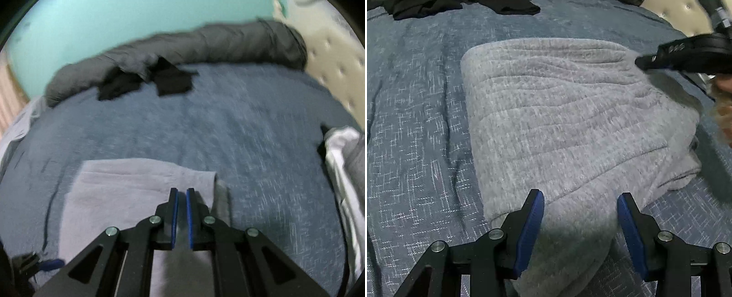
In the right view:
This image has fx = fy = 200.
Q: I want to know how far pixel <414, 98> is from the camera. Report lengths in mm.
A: roughly 208 millimetres
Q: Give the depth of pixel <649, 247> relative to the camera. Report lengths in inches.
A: roughly 2.7 inches
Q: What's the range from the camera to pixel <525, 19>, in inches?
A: roughly 15.7 inches
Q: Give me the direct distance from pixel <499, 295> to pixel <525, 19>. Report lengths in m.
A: roughly 0.484 metres
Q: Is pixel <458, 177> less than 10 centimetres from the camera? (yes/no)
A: no
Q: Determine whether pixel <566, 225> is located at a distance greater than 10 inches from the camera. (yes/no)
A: no
